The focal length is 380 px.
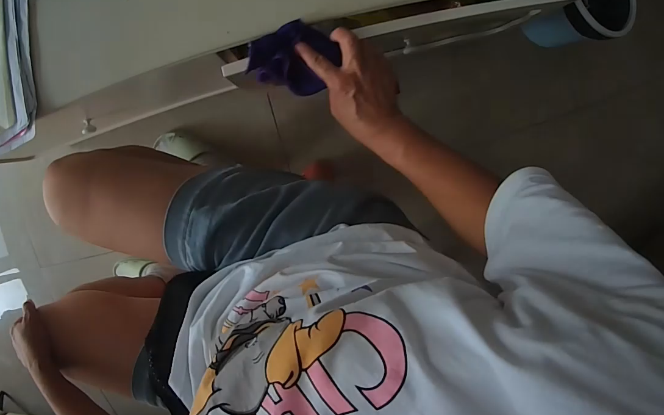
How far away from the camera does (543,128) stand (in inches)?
35.39

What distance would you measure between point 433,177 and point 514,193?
10.3cm

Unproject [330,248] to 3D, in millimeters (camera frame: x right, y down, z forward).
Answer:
(-2, 41, 376)

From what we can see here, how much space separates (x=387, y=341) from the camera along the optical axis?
0.664 feet

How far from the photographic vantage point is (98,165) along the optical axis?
393mm

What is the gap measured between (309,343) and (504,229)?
0.201 m

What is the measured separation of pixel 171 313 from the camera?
0.376 m

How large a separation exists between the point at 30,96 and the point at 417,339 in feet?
1.785

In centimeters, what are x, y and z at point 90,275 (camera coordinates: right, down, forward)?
(-62.9, 20.5, 83.4)

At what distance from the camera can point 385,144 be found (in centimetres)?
40.9

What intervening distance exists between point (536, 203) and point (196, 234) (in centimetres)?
32.8

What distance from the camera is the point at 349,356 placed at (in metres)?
0.204

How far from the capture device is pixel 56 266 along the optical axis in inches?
32.71

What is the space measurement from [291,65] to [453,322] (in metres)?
0.346

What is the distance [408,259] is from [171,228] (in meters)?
0.250

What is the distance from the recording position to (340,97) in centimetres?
40.6

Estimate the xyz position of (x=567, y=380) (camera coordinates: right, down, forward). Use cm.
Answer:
(10.0, 8.1, 12.9)

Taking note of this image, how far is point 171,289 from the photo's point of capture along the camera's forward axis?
39.8cm
